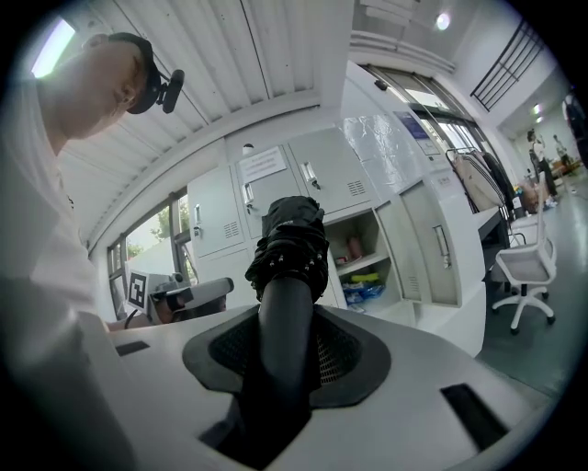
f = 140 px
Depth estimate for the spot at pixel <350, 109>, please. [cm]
118.8 cm.
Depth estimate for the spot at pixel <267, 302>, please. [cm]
9.1 cm.
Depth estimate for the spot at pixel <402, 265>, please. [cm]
46.5 cm.
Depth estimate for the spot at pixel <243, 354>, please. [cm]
6.9 cm.
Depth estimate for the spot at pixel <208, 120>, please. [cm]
113.9 cm.
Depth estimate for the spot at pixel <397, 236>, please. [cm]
46.8 cm.
